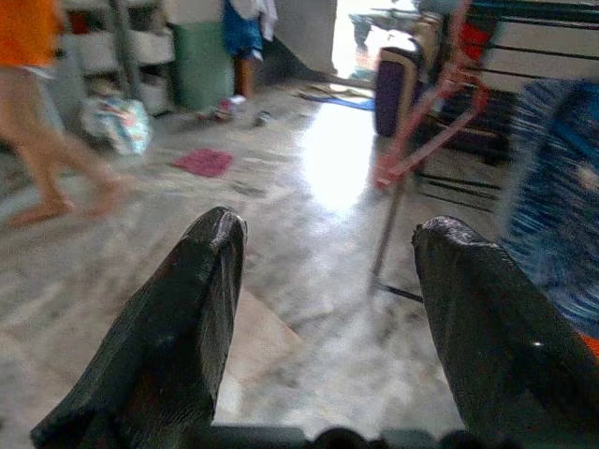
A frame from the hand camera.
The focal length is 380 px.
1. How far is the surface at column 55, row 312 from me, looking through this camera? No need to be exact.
I'd say 103 centimetres.
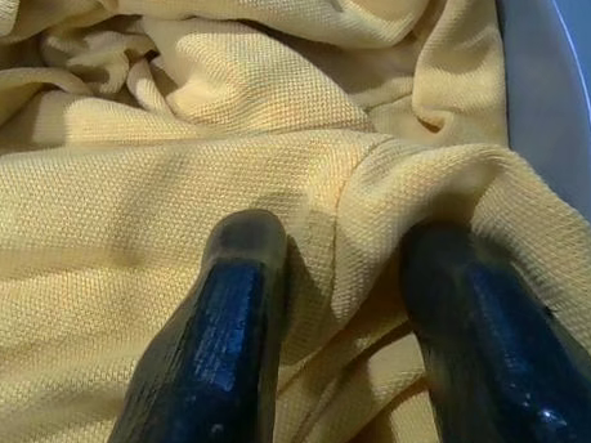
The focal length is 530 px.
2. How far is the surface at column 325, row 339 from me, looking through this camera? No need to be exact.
I'd say 10 centimetres.
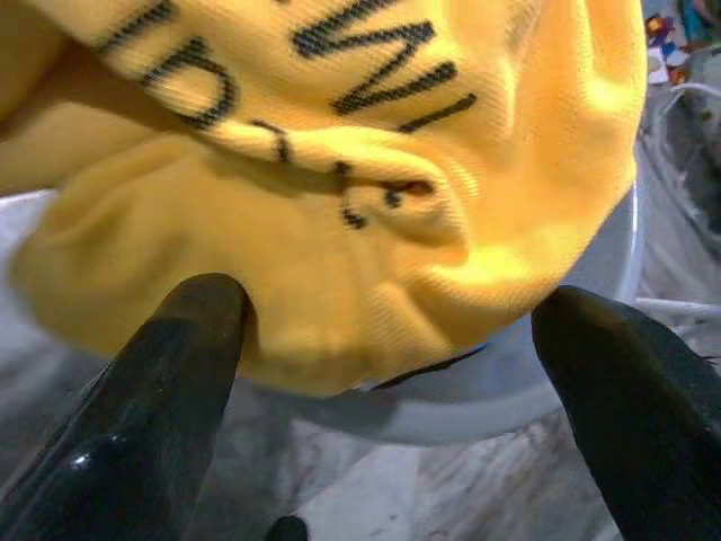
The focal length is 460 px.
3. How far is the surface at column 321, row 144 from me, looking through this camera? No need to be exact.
I'd say 8 centimetres.
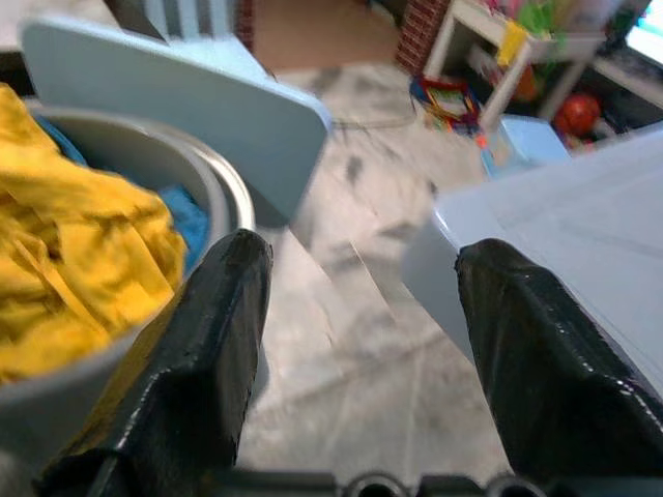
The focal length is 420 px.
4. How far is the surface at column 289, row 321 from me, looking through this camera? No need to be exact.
I'd say 101 centimetres.
